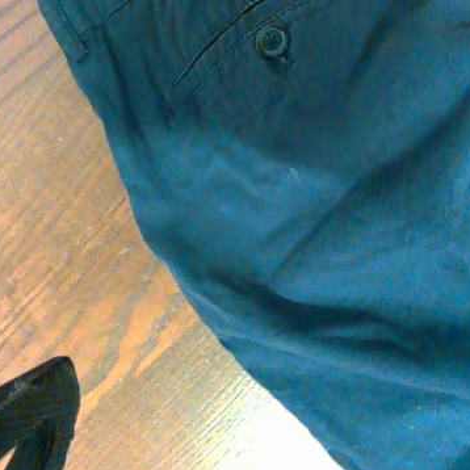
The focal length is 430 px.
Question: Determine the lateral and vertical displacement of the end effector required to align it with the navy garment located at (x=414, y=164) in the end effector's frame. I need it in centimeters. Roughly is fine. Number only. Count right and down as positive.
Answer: 6, -2

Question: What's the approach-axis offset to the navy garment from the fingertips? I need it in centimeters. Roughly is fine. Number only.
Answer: 11

